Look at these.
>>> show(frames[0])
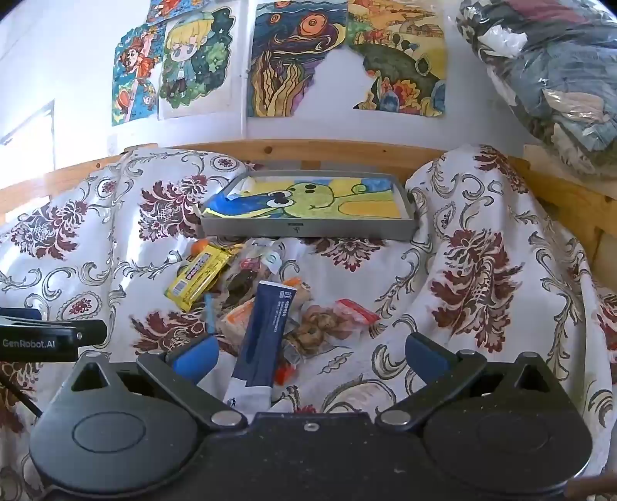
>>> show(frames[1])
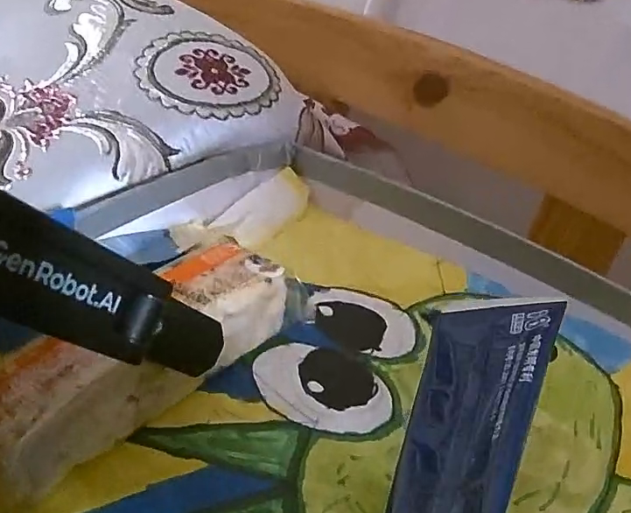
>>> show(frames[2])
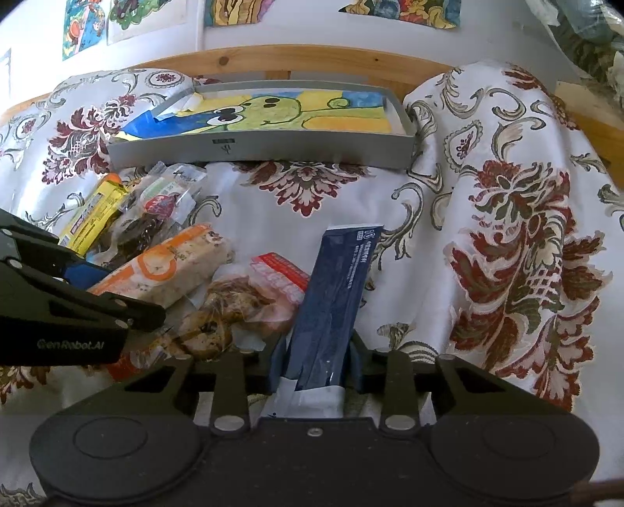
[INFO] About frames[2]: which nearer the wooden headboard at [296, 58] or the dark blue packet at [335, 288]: the dark blue packet
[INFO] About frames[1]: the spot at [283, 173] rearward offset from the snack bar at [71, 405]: 0.17 meters
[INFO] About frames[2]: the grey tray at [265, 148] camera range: 0.26 meters
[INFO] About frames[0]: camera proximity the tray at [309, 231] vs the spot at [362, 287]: the spot at [362, 287]
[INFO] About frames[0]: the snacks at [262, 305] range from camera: 0.31 meters
